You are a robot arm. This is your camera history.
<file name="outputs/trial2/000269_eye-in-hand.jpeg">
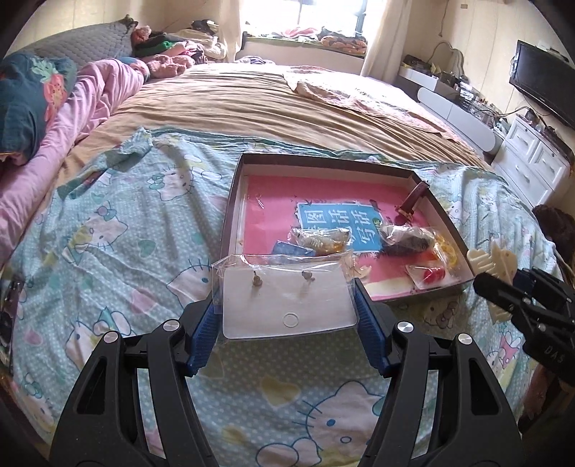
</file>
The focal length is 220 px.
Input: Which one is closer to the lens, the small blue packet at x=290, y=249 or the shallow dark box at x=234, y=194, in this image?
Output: the small blue packet
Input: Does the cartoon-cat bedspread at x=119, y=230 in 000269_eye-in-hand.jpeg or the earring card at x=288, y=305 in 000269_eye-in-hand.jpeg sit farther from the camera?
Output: the cartoon-cat bedspread
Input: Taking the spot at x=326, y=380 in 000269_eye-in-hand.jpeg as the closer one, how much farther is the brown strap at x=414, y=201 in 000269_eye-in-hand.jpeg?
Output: roughly 0.122 m
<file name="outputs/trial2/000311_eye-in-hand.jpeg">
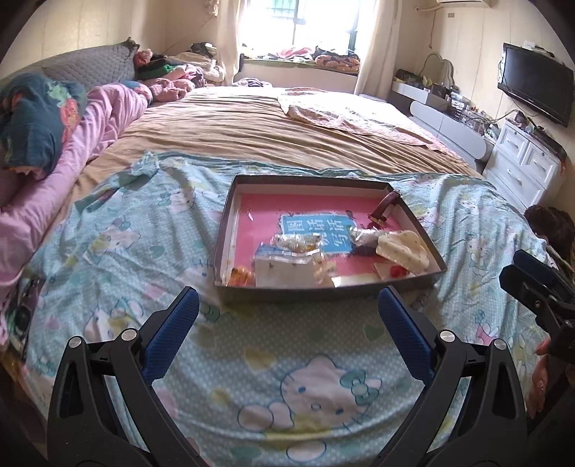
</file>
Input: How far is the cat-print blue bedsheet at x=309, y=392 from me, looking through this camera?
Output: roughly 0.166 m
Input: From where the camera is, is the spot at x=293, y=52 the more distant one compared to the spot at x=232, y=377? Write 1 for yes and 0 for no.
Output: 1
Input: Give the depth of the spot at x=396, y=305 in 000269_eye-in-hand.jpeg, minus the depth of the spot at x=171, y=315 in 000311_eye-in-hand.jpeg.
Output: 0.112 m
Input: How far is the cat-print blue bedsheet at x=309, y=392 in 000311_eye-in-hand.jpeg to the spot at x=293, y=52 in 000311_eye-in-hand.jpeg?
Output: roughly 3.196 m
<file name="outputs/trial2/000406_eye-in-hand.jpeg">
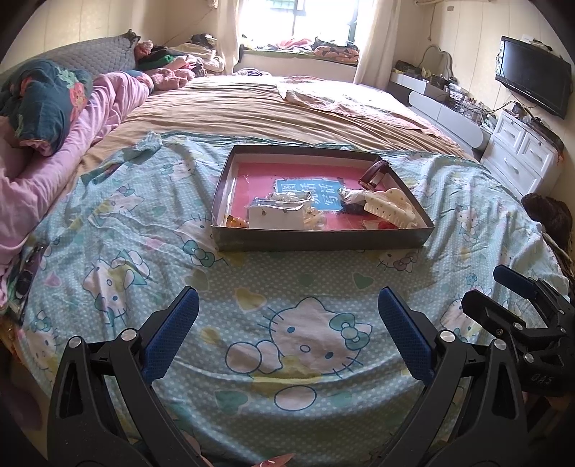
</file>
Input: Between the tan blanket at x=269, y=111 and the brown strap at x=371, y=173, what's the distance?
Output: roughly 0.484 m
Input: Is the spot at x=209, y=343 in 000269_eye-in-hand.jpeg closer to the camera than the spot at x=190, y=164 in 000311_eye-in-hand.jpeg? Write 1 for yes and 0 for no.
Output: 1
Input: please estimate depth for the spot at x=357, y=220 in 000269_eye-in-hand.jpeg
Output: roughly 0.282 m
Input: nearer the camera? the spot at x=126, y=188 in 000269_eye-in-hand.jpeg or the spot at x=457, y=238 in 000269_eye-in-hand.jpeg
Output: the spot at x=457, y=238 in 000269_eye-in-hand.jpeg
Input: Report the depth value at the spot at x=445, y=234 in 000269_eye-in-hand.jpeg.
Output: roughly 0.267 m
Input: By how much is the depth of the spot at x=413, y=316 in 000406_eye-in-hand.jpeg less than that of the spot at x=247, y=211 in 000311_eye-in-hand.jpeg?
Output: 0.275 m
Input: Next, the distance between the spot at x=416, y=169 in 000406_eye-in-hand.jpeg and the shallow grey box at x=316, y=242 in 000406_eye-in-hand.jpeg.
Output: roughly 0.387 m
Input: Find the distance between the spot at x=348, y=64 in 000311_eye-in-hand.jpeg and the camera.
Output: roughly 2.116 m
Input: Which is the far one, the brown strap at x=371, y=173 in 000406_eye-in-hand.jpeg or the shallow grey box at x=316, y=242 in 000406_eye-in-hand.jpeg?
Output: the brown strap
